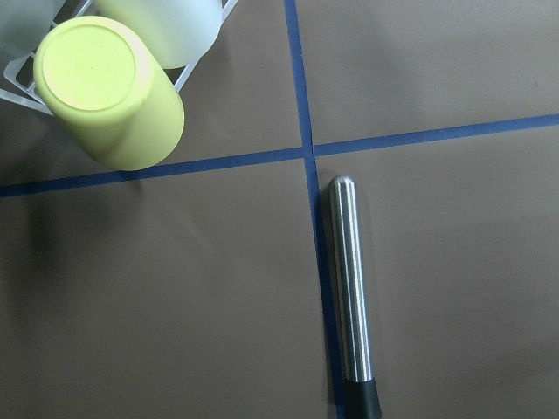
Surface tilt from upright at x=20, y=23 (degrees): 1
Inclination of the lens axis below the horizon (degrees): 89
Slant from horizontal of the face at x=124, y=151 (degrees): 78
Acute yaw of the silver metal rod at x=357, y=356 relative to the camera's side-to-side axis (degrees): 85
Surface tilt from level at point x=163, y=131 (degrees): 83
